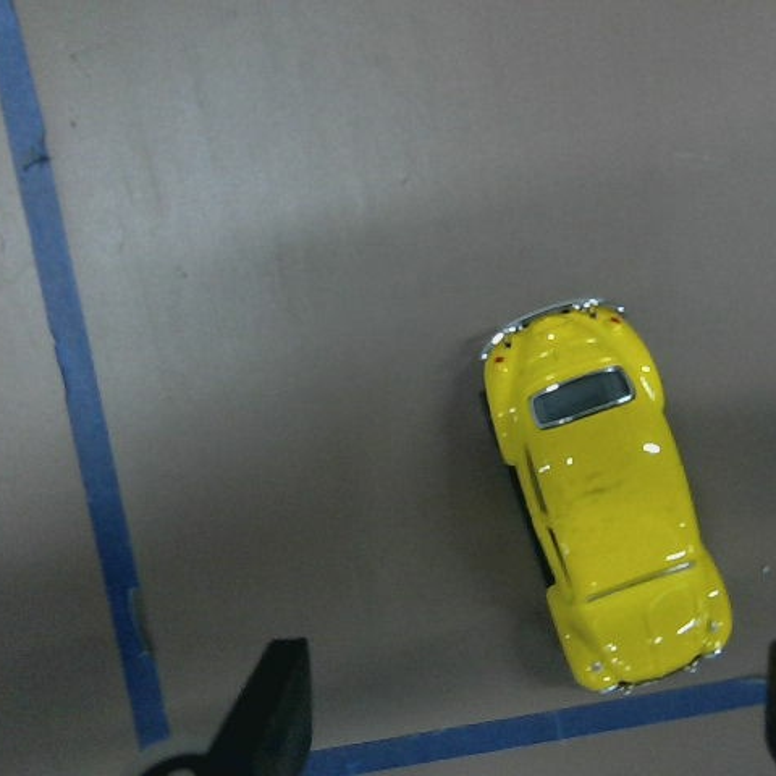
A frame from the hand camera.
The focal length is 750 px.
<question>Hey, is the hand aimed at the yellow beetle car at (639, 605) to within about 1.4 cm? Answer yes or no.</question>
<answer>no</answer>
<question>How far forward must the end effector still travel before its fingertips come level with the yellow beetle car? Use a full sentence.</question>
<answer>Looking down the gripper's axis, the fingertips are behind the yellow beetle car by 4 cm.</answer>
